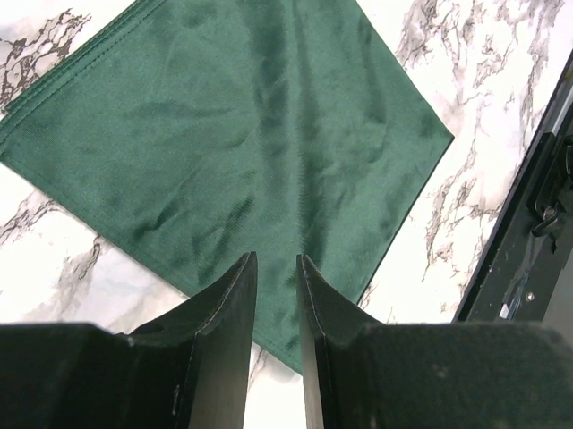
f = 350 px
* **tool tip to the cloth located at (211, 131) (mm):** 115
